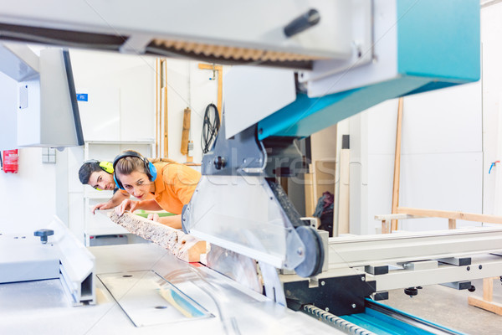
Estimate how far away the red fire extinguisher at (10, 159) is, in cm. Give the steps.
Edge pixels: (10, 149), (10, 173)
Real size ≈ 25.7 cm
Apparent size = 173 - 149 = 24 px
Focal length ≈ 410 px
Distance from the camera = focal length * real size / apparent size = 410 * 25.7 / 24 = 439.0 cm
